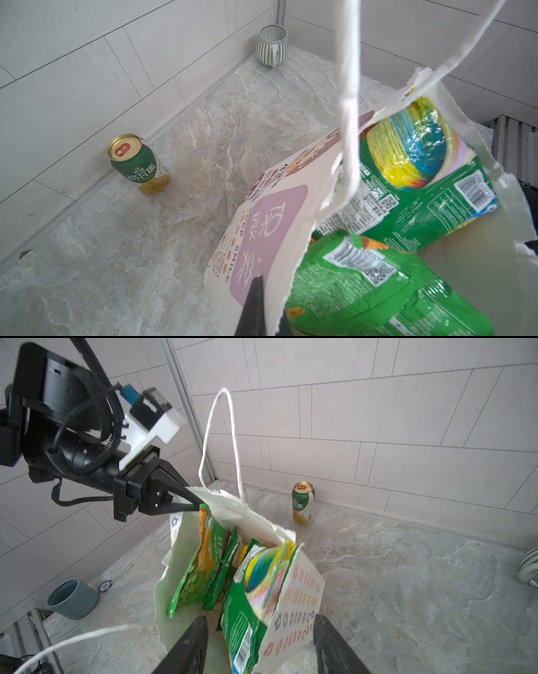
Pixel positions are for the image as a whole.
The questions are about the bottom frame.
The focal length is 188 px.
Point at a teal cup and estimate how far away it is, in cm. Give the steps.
Position in the image: (73, 599)
Endpoints: (55, 589), (91, 610)
Size in the image = sqrt((91 - 55)^2 + (610 - 589)^2) = 42 px
Actual size: about 10.6 cm
Distance = focal length * actual size / size in the image = 188 * 10.6 / 42 = 47.4 cm
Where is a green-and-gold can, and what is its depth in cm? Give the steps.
Position in the image: (303, 502)
Endpoints: (303, 482), (303, 524)
Size in the image = 524 - 482 = 42 px
Actual size: about 12.4 cm
Distance = focal length * actual size / size in the image = 188 * 12.4 / 42 = 55.5 cm
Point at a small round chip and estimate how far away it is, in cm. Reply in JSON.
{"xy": [105, 586], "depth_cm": 56.4}
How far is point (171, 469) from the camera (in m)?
0.274
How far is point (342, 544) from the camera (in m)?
0.519
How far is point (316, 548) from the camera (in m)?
0.524
